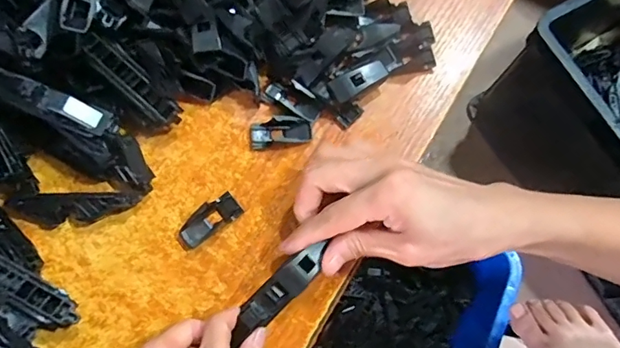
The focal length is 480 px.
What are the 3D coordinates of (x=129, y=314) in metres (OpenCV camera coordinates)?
(-0.113, 0.088, 0.301)

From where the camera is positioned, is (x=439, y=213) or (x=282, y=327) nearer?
(x=439, y=213)

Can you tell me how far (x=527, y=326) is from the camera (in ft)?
1.638

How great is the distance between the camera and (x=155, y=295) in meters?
0.304

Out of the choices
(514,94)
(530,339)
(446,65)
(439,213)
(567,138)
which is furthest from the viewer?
(514,94)

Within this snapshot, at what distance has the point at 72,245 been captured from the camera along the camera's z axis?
31.2 centimetres

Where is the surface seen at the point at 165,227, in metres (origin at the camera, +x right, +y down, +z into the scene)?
(-0.095, 0.035, 0.316)

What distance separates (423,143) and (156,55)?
19.1cm

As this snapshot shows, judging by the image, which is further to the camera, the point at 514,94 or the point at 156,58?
the point at 514,94

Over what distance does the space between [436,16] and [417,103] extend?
0.072 meters

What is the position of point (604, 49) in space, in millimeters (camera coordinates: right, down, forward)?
(573, -242, 938)

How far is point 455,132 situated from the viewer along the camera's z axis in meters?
0.964

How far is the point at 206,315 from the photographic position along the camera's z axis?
11.85 inches

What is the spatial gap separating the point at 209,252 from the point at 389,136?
14.5 cm

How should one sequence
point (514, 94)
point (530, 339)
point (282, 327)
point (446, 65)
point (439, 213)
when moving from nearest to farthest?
point (439, 213) → point (282, 327) → point (446, 65) → point (530, 339) → point (514, 94)

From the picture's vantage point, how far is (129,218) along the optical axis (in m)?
0.318

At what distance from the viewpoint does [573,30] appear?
3.189ft

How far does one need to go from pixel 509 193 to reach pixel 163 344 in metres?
0.216

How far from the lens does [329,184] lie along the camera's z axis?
11.14 inches

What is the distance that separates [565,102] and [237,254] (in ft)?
1.952

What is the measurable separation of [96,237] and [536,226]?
273mm

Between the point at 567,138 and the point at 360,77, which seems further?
the point at 567,138

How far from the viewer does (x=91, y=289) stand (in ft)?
1.000
